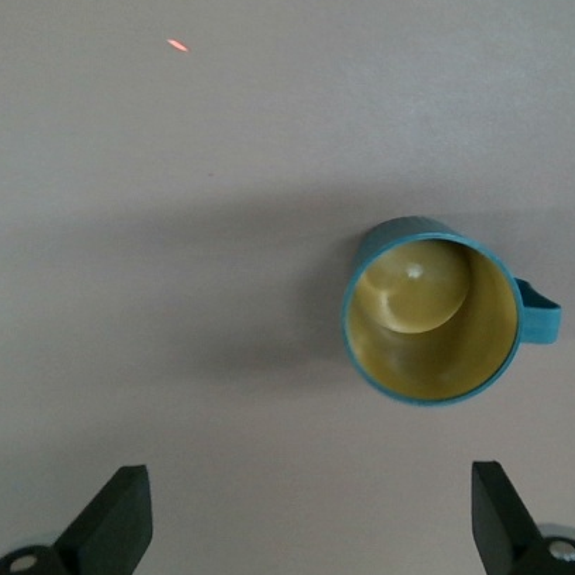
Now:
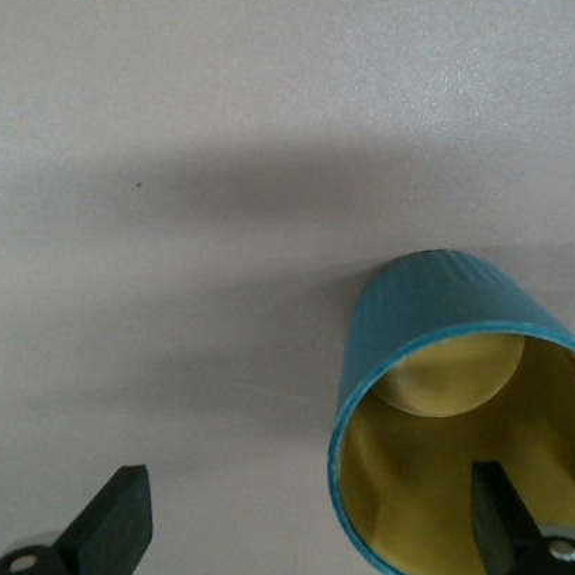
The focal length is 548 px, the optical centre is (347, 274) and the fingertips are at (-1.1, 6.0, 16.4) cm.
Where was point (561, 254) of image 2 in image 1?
[493, 217]
